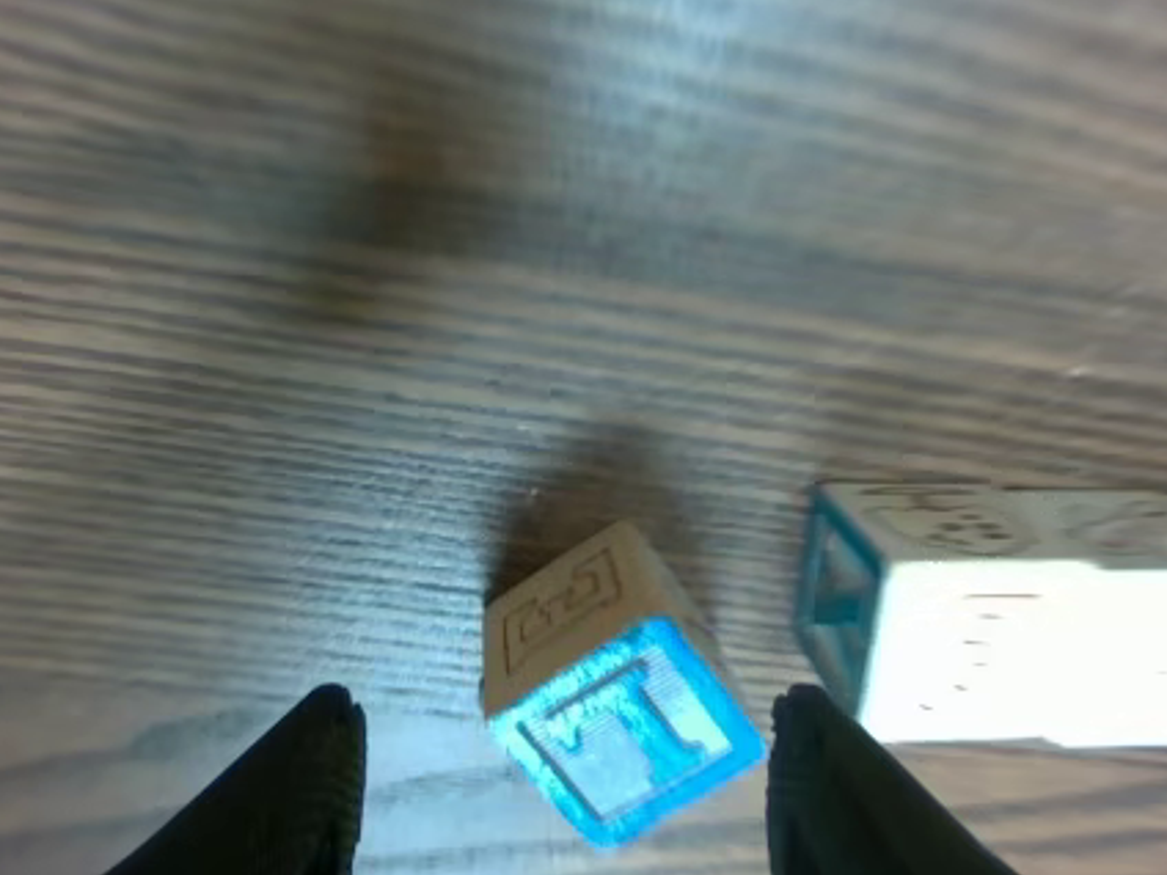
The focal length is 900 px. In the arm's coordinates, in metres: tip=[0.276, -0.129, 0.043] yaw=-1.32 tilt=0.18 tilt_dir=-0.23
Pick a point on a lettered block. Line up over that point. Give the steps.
Lettered block: at (620, 722)
Where the gripper would land: (521, 530)
Offset right in the picture ≈ 0.013 m
Offset up in the picture ≈ -0.016 m
Picture right, in the arm's axes = (cos(yaw), sin(yaw)) = (cos(-1.32), sin(-1.32)) = (0.248, -0.969)
Picture up, in the arm's axes = (-sin(yaw), cos(yaw)) = (0.969, 0.248)
Move = offset right × picture right + offset up × picture up = 0.013 × (0.248, -0.969) + (-0.016) × (0.969, 0.248) = (-0.012, -0.017) m
Target = tip + move = (0.276, -0.129) + (-0.012, -0.017) = (0.264, -0.146) m
Length of the move = √((-0.012)² + (-0.017)²) = 0.021 m
Lined up before the move (within 0.02 m)? 0.021 ≥ 0.02, so no
